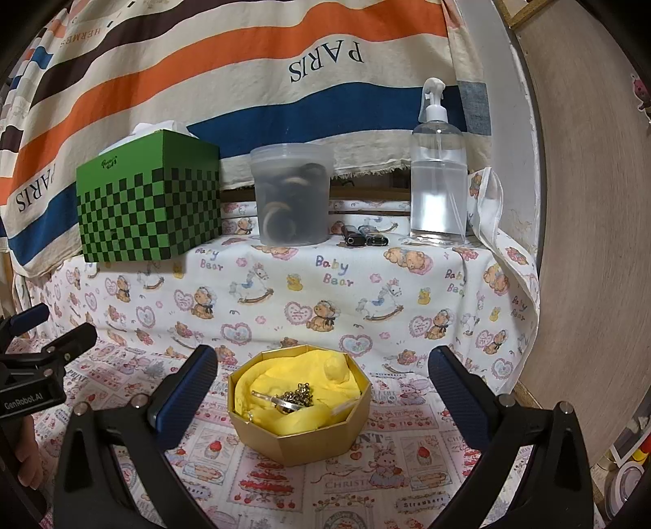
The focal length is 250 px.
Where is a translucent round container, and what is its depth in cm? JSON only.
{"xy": [292, 175], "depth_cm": 23.0}
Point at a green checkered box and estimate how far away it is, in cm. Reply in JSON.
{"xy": [147, 197], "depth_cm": 19.4}
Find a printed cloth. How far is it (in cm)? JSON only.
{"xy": [252, 74], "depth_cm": 24.6}
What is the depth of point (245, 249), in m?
0.241
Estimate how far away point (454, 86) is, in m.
0.199
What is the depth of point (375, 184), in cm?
39.2
